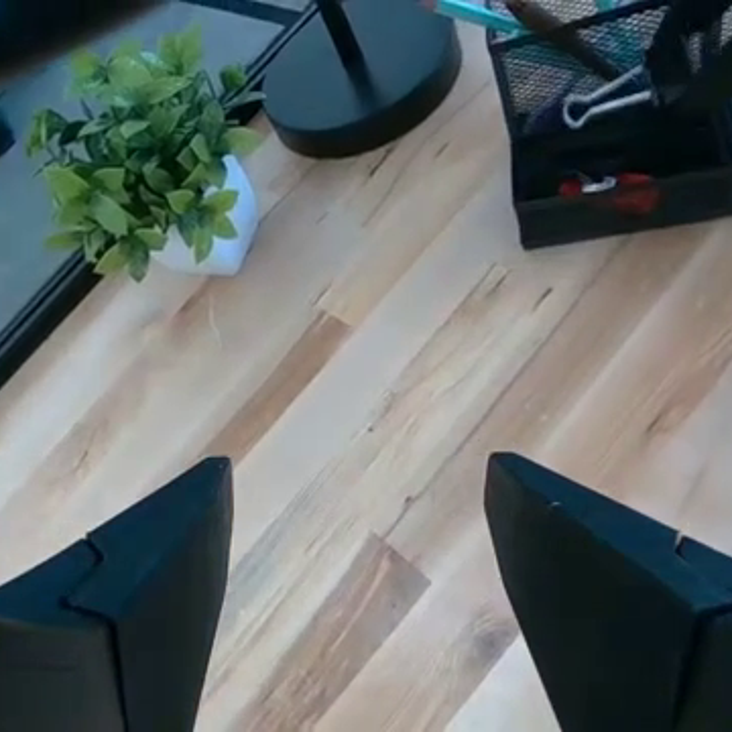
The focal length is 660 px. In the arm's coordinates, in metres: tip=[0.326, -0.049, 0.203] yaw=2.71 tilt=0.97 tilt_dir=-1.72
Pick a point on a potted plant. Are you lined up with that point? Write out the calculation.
Potted plant: pixel (147, 184)
Where the gripper would land if lowered vertically: (520, 668)
Offset right in the image ≈ -0.161 m
Offset up in the image ≈ 0.263 m
Image right, in the arm's axes = (cos(yaw), sin(yaw)) = (cos(2.71), sin(2.71)) = (-0.908, 0.418)
Image up, in the arm's axes = (-sin(yaw), cos(yaw)) = (-0.418, -0.908)
Move = offset right · image right + offset up · image up = -0.161 · (-0.908, 0.418) + 0.263 · (-0.418, -0.908) = (0.036, -0.306) m
New position = tip + move = (0.326, -0.049) + (0.036, -0.306) = (0.362, -0.355) m
Length of the move = √(0.036² + (-0.306)²) = 0.308 m
Lined up (within 0.02 m)? 0.308 ≥ 0.02, so no
